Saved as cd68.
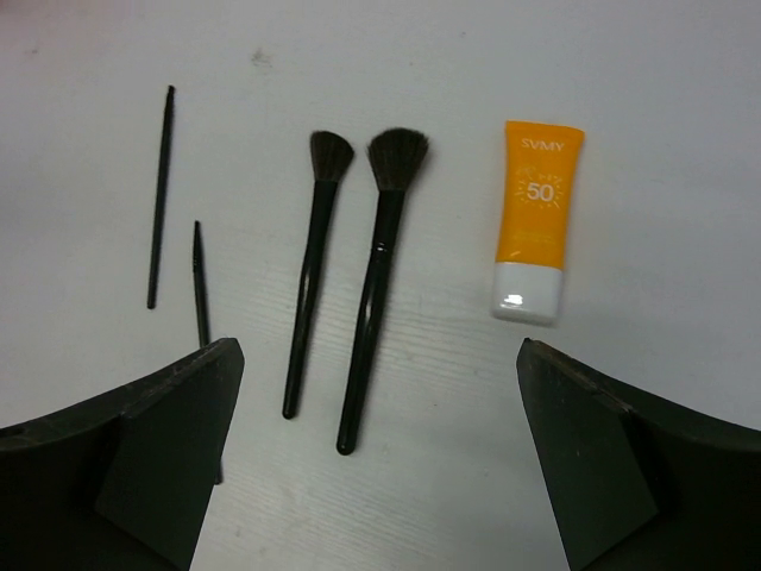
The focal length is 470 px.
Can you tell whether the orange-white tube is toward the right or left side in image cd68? Right
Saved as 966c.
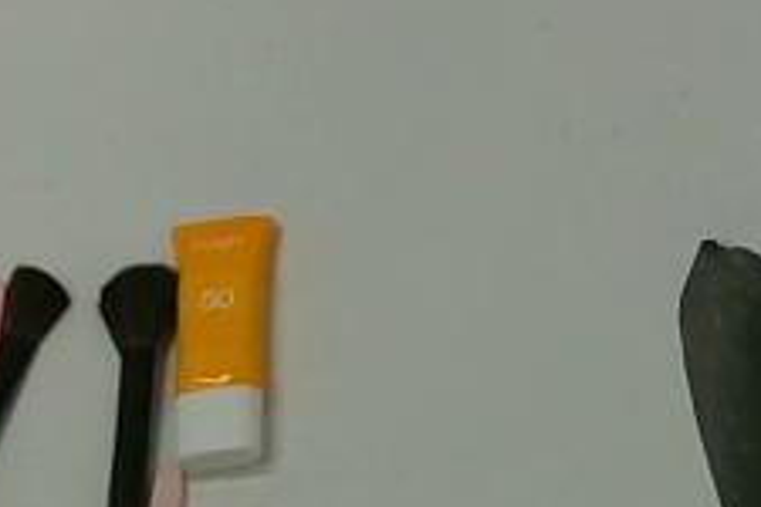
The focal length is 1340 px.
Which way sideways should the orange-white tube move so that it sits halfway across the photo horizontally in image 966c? Right
